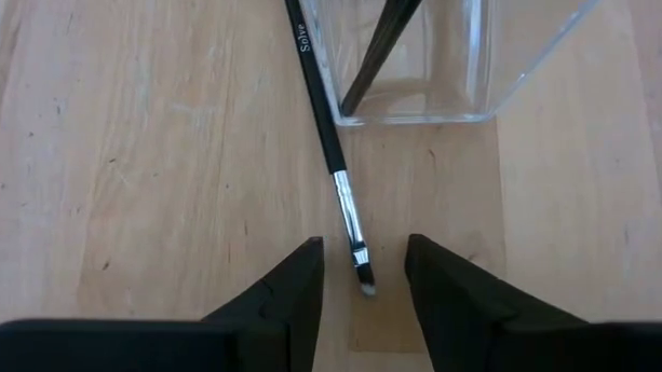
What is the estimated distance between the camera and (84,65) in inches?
4.89

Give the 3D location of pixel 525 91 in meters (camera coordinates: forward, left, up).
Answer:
(0.113, -0.063, 0.031)

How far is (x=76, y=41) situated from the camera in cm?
12.6

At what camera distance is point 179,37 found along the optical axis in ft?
0.408

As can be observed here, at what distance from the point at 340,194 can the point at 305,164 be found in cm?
1.6

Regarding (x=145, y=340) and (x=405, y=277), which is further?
(x=405, y=277)

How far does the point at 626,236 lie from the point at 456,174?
53 mm

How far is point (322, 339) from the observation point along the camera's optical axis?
0.342 ft

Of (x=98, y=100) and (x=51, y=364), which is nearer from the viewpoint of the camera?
(x=51, y=364)

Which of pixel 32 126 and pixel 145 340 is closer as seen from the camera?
pixel 145 340

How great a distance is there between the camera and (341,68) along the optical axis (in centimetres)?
11.9

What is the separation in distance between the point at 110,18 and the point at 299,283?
124mm

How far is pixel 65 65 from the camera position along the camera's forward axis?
125 millimetres

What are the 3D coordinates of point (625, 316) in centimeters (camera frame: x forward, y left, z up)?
(9.9, -8.4, -3.7)

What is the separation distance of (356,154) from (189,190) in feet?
0.185

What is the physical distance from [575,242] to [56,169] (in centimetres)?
17.0

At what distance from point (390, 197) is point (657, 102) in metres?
0.089

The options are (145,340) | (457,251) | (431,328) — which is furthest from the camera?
(457,251)

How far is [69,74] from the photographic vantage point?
12.4 centimetres

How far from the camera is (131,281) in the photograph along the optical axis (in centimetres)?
11.0

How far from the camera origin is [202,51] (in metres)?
0.123

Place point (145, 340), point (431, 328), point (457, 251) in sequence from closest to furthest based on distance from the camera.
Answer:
point (145, 340) → point (431, 328) → point (457, 251)

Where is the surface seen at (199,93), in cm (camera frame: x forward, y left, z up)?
(12.0, 4.6, 3.2)
